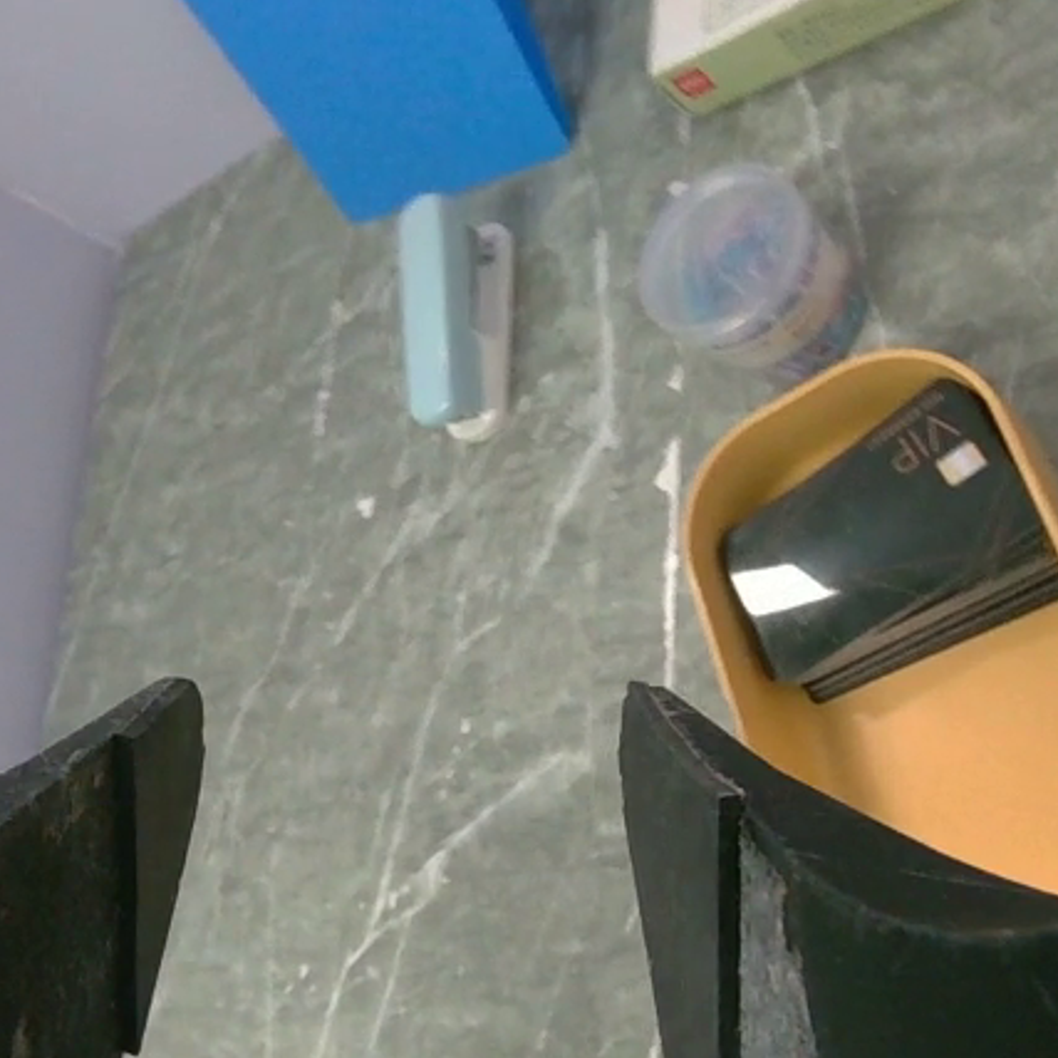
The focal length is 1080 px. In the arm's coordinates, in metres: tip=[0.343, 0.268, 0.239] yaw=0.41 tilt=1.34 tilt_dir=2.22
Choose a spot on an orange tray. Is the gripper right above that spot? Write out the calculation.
Orange tray: pixel (1012, 749)
Going straight down, the gripper lands at: (1004, 856)
Error right in the image ≈ 0.009 m
Error up in the image ≈ 0.028 m
Image right, in the arm's axes = (cos(yaw), sin(yaw)) = (cos(0.41), sin(0.41)) = (0.917, 0.399)
Image up, in the arm's axes = (-sin(yaw), cos(yaw)) = (-0.399, 0.917)
Move = error right * image right + error up * image up = 0.009 * (0.917, 0.399) + 0.028 * (-0.399, 0.917) = (-0.003, 0.029) m
Target = tip + move = (0.343, 0.268) + (-0.003, 0.029) = (0.340, 0.297) m
Length of the move = sqrt((-0.003)^2 + 0.029^2) = 0.029 m
Lined up (within 0.02 m)? 0.029 >= 0.02, so no
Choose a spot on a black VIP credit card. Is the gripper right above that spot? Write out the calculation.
Black VIP credit card: pixel (900, 543)
Going straight down, the gripper lands at: (1004, 856)
Error right in the image ≈ -0.001 m
Error up in the image ≈ 0.085 m
Image right, in the arm's axes = (cos(yaw), sin(yaw)) = (cos(0.41), sin(0.41)) = (0.917, 0.399)
Image up, in the arm's axes = (-sin(yaw), cos(yaw)) = (-0.399, 0.917)
Move = error right * image right + error up * image up = -0.001 * (0.917, 0.399) + 0.085 * (-0.399, 0.917) = (-0.035, 0.078) m
Target = tip + move = (0.343, 0.268) + (-0.035, 0.078) = (0.308, 0.346) m
Length of the move = sqrt((-0.035)^2 + 0.078^2) = 0.085 m
Lined up (within 0.02 m)? 0.085 >= 0.02, so no
